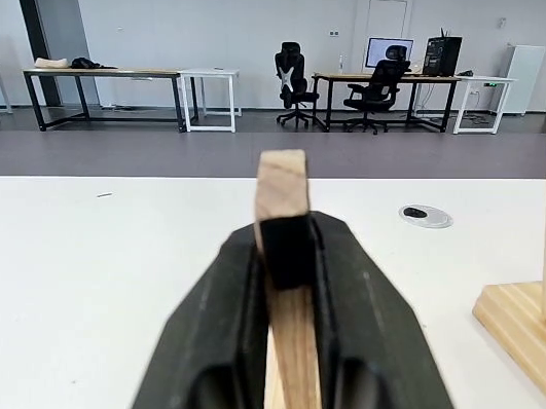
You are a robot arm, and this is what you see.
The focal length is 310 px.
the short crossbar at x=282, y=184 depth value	7.8 cm
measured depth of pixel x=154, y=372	5.2 cm
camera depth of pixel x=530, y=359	17.3 cm
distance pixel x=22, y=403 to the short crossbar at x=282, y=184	19.6 cm
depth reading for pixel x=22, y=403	16.2 cm
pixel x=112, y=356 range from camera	18.6 cm
